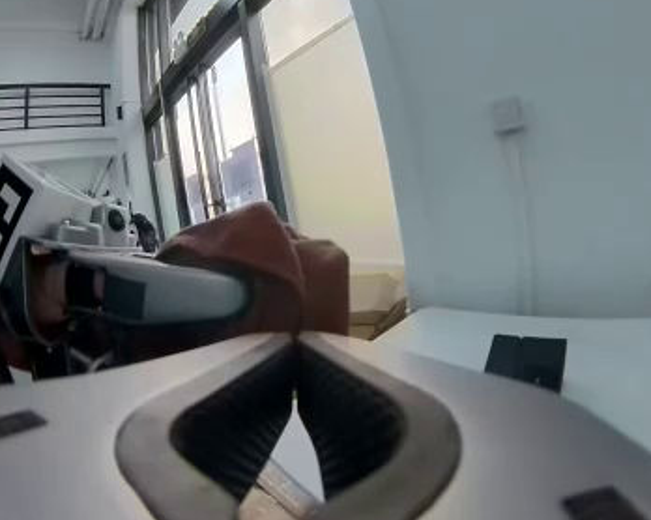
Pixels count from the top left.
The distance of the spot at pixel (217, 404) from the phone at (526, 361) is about 19in.
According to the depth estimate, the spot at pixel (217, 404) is 3in from the camera.
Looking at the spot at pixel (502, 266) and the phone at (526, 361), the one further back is the spot at pixel (502, 266).
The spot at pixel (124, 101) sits 110in from the camera.
